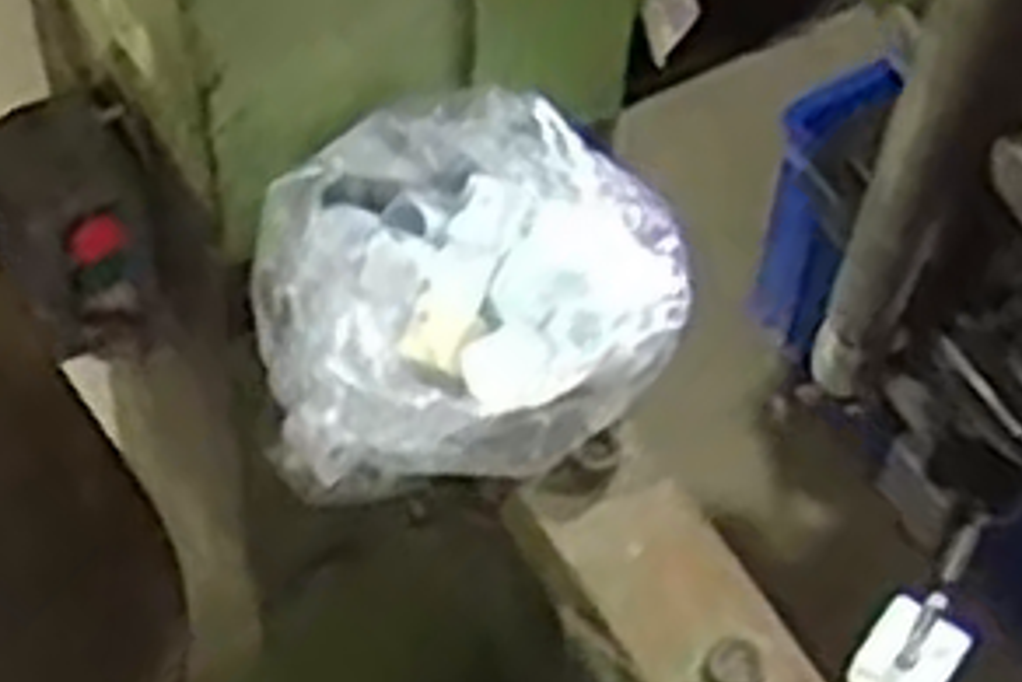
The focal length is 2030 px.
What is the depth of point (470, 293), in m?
0.603
